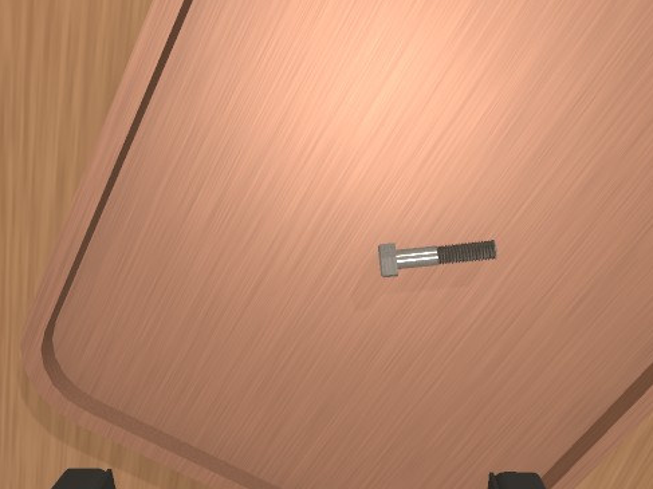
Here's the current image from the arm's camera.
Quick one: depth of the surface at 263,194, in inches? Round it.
~7in.
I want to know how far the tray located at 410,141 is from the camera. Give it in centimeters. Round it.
~16cm.
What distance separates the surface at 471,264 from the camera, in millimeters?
~171mm.
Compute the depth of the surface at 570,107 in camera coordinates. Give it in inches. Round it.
~6in.
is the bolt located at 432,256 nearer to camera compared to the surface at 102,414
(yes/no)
Yes.
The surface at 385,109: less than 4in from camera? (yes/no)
No.
